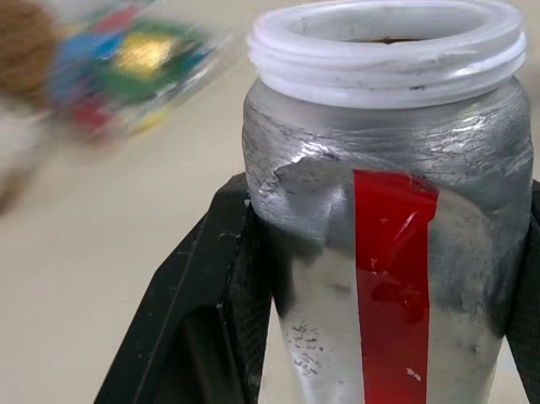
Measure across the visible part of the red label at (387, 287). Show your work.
Real size ≈ 1.1 cm
Opposite edges: (357, 287), (427, 287)
Size in pixels = 427 - 357 = 70 px
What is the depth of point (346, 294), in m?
0.067
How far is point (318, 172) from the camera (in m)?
0.062
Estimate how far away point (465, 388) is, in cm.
7.7
